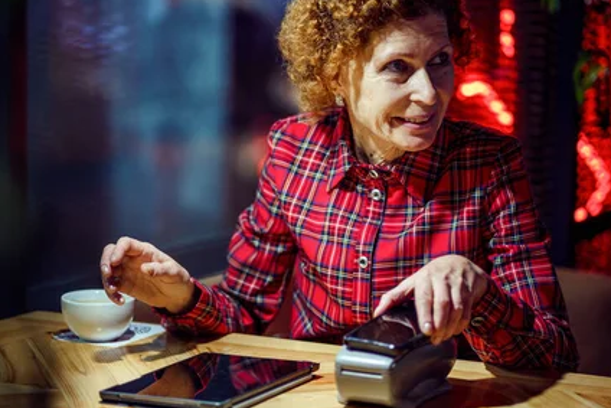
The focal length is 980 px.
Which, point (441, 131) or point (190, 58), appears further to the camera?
point (190, 58)

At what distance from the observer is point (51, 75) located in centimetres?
339

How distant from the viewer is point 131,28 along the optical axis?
12.8 feet

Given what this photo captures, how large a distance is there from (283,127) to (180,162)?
256cm

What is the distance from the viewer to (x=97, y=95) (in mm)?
3715

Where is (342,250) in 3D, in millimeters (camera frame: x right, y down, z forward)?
(66, 83, 1760)

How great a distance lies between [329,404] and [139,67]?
119 inches

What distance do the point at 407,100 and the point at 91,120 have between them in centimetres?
231

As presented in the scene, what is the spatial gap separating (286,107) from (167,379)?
304cm

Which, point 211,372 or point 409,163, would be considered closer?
point 211,372

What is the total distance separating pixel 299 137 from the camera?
191 cm

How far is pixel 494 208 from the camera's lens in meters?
1.69

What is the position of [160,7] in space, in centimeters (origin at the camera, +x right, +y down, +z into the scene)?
(-62, -84, 419)

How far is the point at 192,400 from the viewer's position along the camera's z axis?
3.86 ft

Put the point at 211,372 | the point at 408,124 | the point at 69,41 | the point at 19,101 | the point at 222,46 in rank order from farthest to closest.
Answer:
the point at 222,46 > the point at 69,41 > the point at 19,101 > the point at 408,124 > the point at 211,372

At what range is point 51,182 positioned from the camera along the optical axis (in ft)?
11.9

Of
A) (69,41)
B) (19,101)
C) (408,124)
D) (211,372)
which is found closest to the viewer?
(211,372)

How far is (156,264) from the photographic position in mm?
1578

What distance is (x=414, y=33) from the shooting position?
1662 millimetres

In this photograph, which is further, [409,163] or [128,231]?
[128,231]

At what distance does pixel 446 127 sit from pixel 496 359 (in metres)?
0.50

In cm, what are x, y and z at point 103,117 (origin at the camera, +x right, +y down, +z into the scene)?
(-78, -33, 379)

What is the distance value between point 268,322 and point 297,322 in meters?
0.06
